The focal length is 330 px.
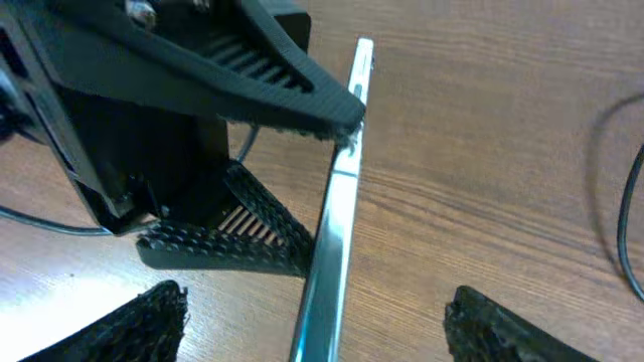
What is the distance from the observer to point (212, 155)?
0.167m

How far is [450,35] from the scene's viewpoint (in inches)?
12.84

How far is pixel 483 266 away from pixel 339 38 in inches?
10.48

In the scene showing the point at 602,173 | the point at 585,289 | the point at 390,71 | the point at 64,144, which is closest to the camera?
the point at 64,144

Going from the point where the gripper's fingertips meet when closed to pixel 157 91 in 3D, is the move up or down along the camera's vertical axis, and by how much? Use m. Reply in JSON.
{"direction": "up", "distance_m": 0.057}

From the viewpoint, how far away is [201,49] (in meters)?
0.089

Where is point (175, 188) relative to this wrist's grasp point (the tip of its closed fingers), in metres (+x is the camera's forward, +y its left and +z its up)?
(0.060, 0.068, 0.031)

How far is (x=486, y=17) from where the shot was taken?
323 mm

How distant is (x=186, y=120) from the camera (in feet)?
0.476

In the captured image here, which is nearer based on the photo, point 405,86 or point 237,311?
point 237,311

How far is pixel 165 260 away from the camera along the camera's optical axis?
0.456 feet

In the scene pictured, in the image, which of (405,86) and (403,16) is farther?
(403,16)

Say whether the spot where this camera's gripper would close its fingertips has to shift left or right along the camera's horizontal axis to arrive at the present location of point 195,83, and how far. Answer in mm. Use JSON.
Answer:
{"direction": "left", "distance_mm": 29}

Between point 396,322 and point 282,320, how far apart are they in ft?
0.315

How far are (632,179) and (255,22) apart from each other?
12.04 inches

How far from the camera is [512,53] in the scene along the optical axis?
1.003ft

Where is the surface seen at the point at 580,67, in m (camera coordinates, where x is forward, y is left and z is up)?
(0.288, -0.232, 0.100)

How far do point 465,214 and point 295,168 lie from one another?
0.519ft

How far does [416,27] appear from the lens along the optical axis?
1.108 feet

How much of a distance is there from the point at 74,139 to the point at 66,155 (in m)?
0.016

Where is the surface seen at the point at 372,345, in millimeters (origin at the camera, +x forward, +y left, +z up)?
(258, -43, -131)

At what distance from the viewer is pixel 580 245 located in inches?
9.73

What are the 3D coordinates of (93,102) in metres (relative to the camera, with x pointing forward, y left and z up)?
(0.099, 0.069, 0.024)

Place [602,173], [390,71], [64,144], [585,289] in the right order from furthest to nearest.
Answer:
[390,71] > [602,173] > [585,289] > [64,144]

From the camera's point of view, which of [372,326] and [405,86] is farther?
[405,86]

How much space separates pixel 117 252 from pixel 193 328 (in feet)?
0.391

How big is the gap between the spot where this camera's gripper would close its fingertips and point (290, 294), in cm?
20.2
